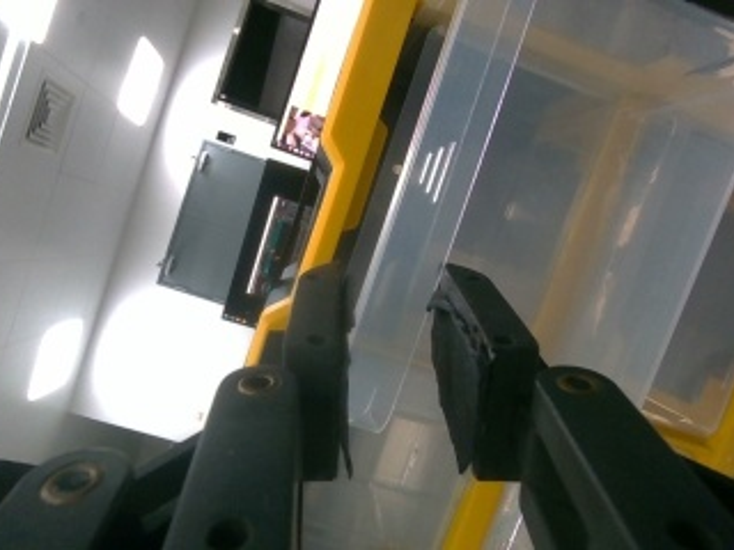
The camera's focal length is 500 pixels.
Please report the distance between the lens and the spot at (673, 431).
22 cm

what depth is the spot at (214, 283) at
439 cm

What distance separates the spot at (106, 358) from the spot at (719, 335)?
496 cm

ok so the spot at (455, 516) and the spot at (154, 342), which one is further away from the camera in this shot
The spot at (154, 342)

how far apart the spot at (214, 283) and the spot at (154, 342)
80 cm

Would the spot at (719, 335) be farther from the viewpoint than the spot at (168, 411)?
No

